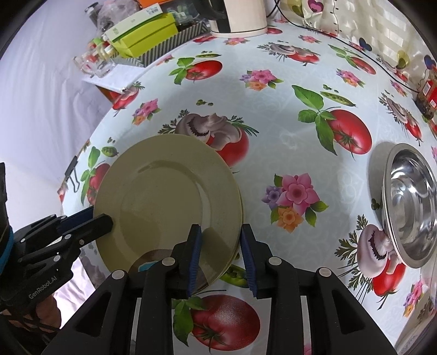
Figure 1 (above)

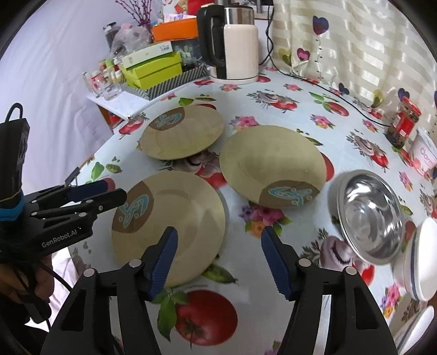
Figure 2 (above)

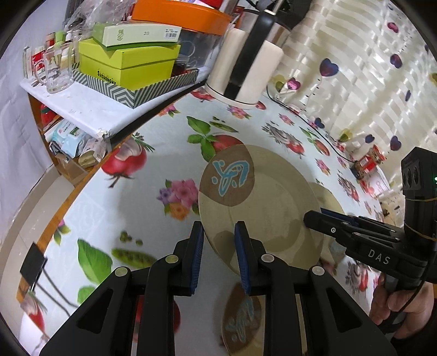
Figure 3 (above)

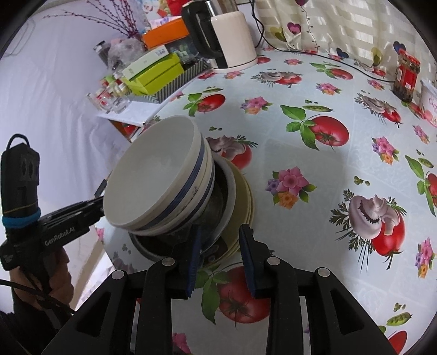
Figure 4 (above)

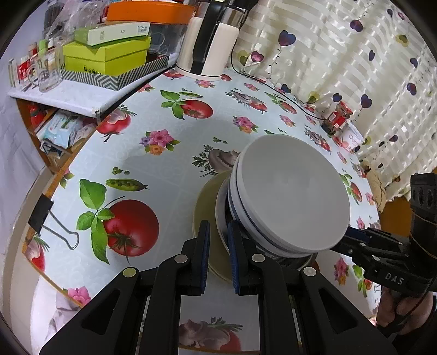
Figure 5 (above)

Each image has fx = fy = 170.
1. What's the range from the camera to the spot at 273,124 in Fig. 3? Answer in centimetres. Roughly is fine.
That's 38 centimeters.
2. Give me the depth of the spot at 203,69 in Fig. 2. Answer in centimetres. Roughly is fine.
Roughly 45 centimeters.
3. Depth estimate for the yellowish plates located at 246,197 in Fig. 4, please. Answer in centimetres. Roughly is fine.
About 17 centimeters from the camera.
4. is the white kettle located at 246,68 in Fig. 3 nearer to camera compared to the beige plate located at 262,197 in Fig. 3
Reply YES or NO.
NO.
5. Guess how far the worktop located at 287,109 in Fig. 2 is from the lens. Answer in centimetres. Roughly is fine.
Maybe 31 centimeters.
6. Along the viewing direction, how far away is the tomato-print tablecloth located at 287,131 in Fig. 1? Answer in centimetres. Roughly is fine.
Its depth is about 17 centimeters.
